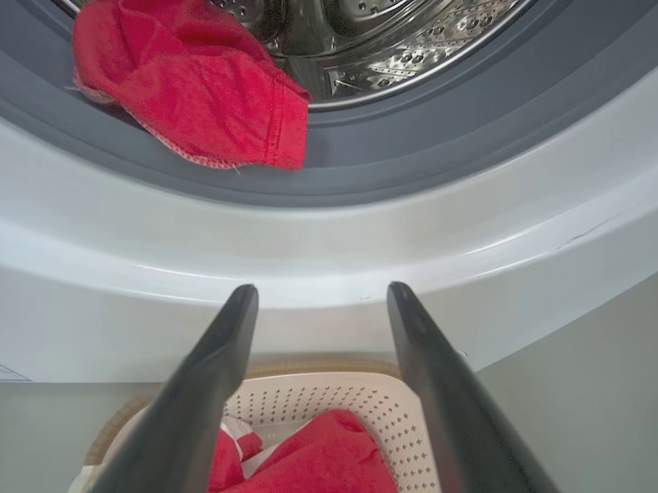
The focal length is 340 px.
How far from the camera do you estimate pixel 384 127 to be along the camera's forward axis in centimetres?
19.8

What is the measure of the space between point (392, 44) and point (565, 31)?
32.2cm

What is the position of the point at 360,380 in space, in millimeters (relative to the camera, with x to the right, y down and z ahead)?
(31, 138, 335)

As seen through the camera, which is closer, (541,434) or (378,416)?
(378,416)

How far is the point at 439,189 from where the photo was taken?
0.198 m

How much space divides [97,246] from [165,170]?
0.080 meters

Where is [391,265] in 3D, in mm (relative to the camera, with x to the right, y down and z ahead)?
(45, 15, 246)

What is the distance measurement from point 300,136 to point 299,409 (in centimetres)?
32.5

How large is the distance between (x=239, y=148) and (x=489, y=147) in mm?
125

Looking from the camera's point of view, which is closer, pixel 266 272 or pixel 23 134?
pixel 23 134

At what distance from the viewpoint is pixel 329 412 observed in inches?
14.37

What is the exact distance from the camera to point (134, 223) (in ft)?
0.645

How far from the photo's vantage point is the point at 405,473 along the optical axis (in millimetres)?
337

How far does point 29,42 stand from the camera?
13.8 centimetres

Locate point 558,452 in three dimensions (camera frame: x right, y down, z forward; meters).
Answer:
(0.326, 0.294, 0.456)

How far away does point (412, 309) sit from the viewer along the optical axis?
0.288ft

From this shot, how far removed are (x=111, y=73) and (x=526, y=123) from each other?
0.196 m

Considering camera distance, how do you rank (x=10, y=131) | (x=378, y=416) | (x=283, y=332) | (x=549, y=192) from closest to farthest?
1. (x=10, y=131)
2. (x=549, y=192)
3. (x=283, y=332)
4. (x=378, y=416)

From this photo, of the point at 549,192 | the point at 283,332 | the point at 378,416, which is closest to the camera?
the point at 549,192

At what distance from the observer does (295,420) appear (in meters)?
0.395

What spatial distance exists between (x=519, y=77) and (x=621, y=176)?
0.287 feet

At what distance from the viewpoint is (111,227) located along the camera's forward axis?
197mm

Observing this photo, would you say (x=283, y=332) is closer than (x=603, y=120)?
No
